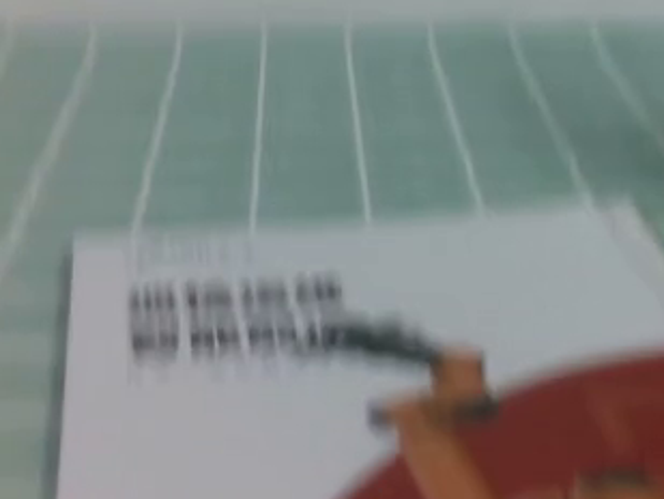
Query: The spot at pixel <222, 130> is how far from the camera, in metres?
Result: Depth: 0.640 m.
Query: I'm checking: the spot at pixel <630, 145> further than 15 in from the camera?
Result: yep
